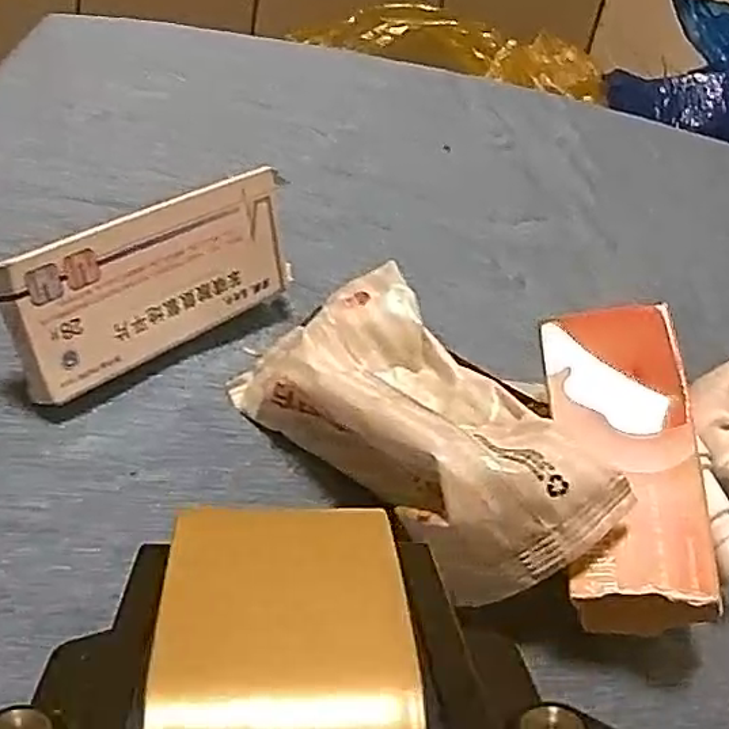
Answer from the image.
[request] Is the white pill box at (145, 300) wider than what fits between fingers that open to 1 inch?
1: No 2: Yes
[reply] 2: Yes
[request] Is it left or right that the white pill box at (145, 300) needs to move in order to be horizontally centred in the image?
1: right 2: left
[reply] 1: right
[request] Versus the white pill box at (145, 300), is the orange carton at (634, 456) further right or further left in the image?
1: left 2: right
[reply] 2: right
[request] right or left: where does the plastic wrapper have to go to get to the orange carton at (634, 456)?
1: left 2: right
[reply] 2: right
